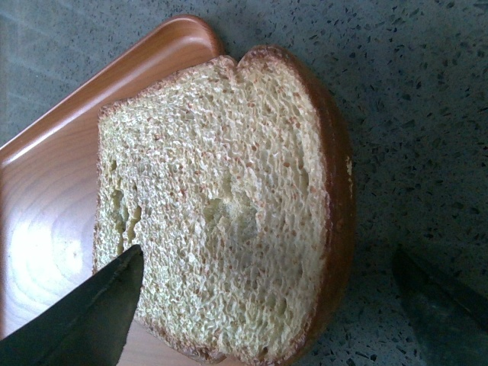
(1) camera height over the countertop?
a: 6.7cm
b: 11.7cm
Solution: b: 11.7cm
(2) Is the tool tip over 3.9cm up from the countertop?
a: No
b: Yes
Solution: a: No
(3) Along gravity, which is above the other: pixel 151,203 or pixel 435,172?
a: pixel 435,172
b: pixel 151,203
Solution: b: pixel 151,203
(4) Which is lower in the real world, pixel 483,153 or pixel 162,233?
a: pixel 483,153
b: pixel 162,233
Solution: a: pixel 483,153
